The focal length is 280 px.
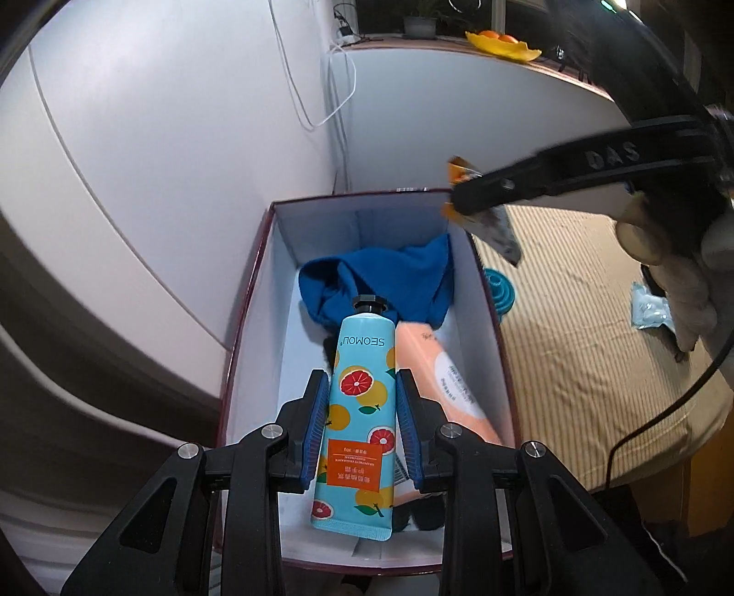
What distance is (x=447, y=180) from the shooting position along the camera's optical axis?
708mm

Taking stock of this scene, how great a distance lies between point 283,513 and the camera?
0.602ft

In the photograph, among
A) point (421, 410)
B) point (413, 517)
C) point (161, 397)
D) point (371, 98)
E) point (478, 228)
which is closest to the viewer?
point (421, 410)

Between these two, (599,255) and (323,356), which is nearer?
(323,356)

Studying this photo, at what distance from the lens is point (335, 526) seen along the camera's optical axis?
0.076 metres

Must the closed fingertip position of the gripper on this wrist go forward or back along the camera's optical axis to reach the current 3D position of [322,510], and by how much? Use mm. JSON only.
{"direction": "back", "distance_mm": 50}

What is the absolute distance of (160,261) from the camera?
11.7cm

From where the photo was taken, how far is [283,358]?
0.273m

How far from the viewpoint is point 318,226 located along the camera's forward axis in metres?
0.286

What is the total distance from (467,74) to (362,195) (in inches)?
20.50

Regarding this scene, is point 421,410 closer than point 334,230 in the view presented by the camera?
Yes

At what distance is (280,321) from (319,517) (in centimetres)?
21.4

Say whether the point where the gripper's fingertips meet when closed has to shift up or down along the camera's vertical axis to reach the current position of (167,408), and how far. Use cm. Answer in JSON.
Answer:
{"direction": "down", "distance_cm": 2.3}

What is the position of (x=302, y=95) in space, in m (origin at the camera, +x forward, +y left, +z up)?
(0.340, 0.091, 0.317)

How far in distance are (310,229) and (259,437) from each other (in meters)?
0.248

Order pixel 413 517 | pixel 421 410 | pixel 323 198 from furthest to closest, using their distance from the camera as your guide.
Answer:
pixel 323 198 > pixel 413 517 > pixel 421 410

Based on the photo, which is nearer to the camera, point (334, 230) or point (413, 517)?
point (413, 517)

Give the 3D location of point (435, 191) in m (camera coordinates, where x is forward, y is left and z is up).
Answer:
(0.251, -0.071, 0.107)

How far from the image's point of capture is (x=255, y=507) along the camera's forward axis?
1.79 inches

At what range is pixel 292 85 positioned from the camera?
29.1 cm

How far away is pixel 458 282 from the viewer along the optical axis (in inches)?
10.22

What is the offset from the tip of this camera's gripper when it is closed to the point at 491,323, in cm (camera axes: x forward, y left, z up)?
(4.6, -8.7, 2.1)

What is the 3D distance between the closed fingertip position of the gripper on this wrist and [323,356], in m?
0.148

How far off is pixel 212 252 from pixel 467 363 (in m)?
0.222

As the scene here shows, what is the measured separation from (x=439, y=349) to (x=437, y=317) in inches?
3.79

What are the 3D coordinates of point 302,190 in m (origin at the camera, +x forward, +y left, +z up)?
(0.379, 0.086, 0.161)
